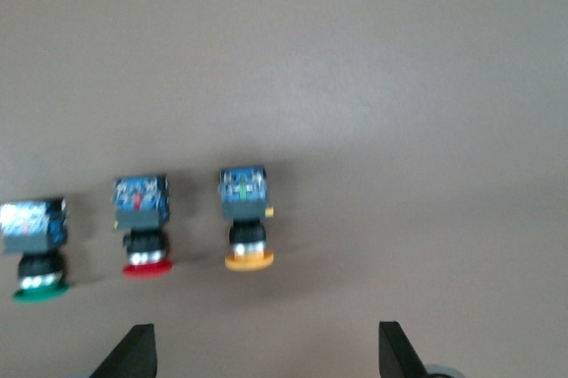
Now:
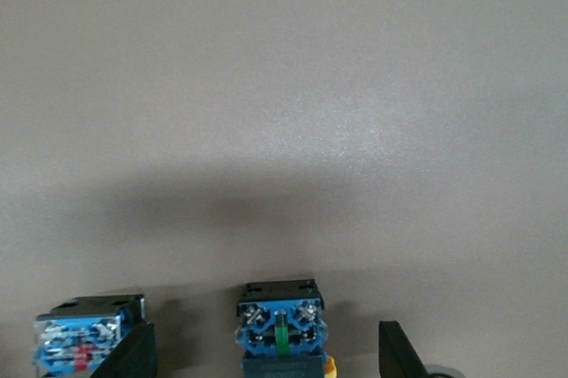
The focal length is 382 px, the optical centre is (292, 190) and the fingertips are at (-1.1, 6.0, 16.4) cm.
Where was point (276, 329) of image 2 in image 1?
[239, 188]
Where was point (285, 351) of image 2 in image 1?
[244, 198]
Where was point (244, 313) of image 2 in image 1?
[222, 177]
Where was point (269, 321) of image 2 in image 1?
[236, 181]
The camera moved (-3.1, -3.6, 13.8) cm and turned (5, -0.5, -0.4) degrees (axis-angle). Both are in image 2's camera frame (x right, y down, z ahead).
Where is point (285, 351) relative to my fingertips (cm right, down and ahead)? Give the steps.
In image 1: (244, 198)
Lens distortion: small
With the camera's turn undone = (244, 198) rotated by (-5, 0.5, 0.4) degrees = (247, 231)
Disparity in y = 231 − 351 = -120 px
Pixels from centre = 231 − 190 = 41 px
Depth = (focal length × move down − pixels from centre × move ahead) / disparity = (382 × (-3.6) − 41 × 13.8) / (-120) = (-1375.2 − 565.8) / (-120) = -1941 / (-120) = 16.2 cm
Right of the camera = (x − centre x) × depth / focal length = (285 − 292) × 16.2 / 382 = -0.3 cm
Down from the camera = (y − centre y) × depth / focal length = (351 − 190) × 16.2 / 382 = 6.8 cm
From the fingertips = (right, down, depth) − fingertips = (-0.3, 6.8, 16.2) − (-1.1, 6.0, 16.4) = (0.8, 0.8, -0.2) cm
Is that point where the fingertips would close? yes
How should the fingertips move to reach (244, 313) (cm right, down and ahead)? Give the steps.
In image 1: (222, 177)
Lens distortion: small
With the camera's turn undone = (222, 177) rotated by (-5, 0.5, 0.4) degrees = (225, 210)
Disparity in y = 210 − 313 = -103 px
Pixels from centre = 210 − 190 = 20 px
Depth = (focal length × move down − pixels from centre × move ahead) / disparity = (382 × (-3.6) − 20 × 13.8) / (-103) = (-1375.2 − 276) / (-103) = -1651.2 / (-103) = 16.0 cm
Right of the camera = (x − centre x) × depth / focal length = (244 − 292) × 16.0 / 382 = -2.0 cm
Down from the camera = (y − centre y) × depth / focal length = (313 − 190) × 16.0 / 382 = 5.2 cm
From the fingertips = (right, down, depth) − fingertips = (-2.0, 5.2, 16.0) − (-1.1, 6.0, 16.4) = (-0.9, -0.8, -0.4) cm
Is that point where the fingertips would close? yes
